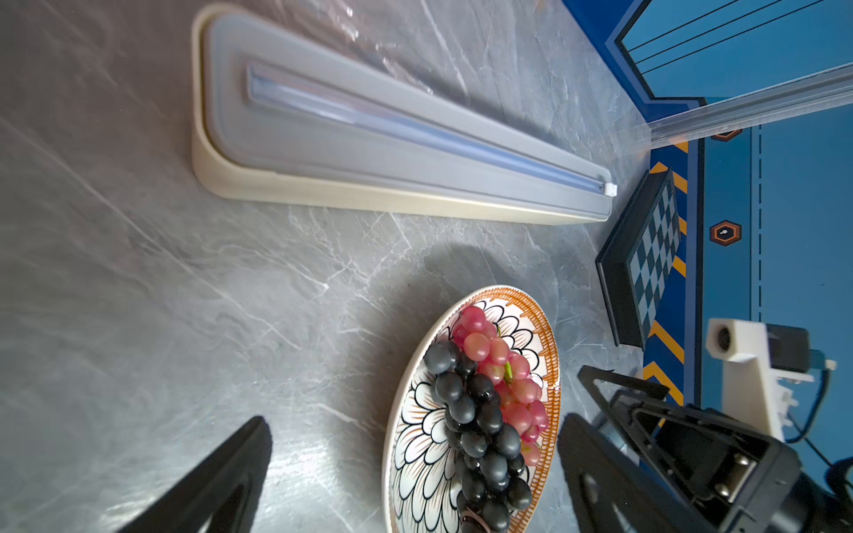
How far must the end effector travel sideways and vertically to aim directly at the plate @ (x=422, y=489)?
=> Right: 0.003 m, down: 0.146 m.
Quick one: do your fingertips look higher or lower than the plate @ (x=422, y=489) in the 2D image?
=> Higher.
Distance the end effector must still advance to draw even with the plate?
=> Approx. 0.060 m.
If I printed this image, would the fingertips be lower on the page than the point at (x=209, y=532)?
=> No.
